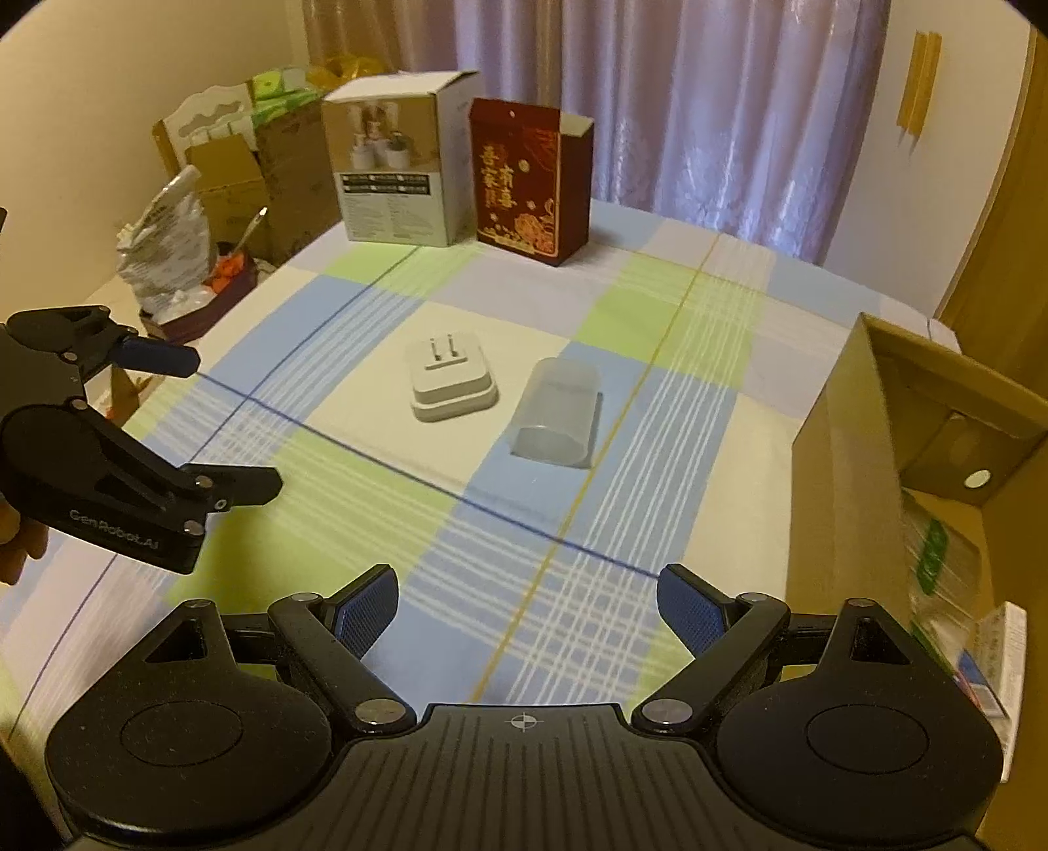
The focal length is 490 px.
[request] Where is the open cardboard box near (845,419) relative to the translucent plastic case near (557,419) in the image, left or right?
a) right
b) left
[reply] a)
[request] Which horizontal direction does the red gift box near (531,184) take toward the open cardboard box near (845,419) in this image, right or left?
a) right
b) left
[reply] a)
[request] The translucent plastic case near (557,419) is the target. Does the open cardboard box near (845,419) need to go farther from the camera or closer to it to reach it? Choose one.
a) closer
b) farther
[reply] b)
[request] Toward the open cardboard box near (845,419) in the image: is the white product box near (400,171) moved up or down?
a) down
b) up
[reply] a)
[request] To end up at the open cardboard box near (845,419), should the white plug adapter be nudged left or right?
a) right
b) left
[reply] a)
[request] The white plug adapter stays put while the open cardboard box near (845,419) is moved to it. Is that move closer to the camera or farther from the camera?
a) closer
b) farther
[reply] b)
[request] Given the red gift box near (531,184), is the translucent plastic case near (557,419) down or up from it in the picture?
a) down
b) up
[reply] a)
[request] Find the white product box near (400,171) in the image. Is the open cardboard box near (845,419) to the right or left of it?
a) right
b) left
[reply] a)
